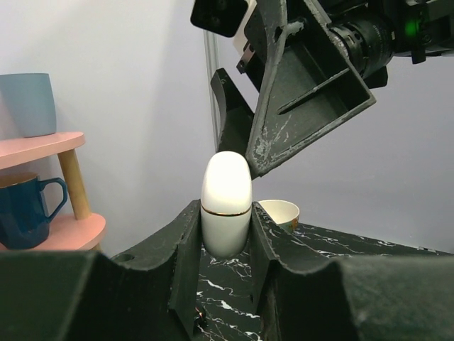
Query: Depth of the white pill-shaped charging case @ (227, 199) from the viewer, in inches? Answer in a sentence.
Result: The white pill-shaped charging case @ (227, 199) is at a depth of 4.4 inches.
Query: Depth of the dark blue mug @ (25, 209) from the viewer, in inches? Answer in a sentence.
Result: The dark blue mug @ (25, 209) is at a depth of 16.5 inches.
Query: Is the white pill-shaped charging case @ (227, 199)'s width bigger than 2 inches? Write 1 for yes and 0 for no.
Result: 0
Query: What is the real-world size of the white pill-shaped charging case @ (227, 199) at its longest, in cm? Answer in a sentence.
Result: Measured end to end, the white pill-shaped charging case @ (227, 199) is approximately 4.9 centimeters.
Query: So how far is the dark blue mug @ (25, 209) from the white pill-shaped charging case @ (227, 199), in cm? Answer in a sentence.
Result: In the real scene, the dark blue mug @ (25, 209) and the white pill-shaped charging case @ (227, 199) are separated by 44.0 centimeters, point to point.
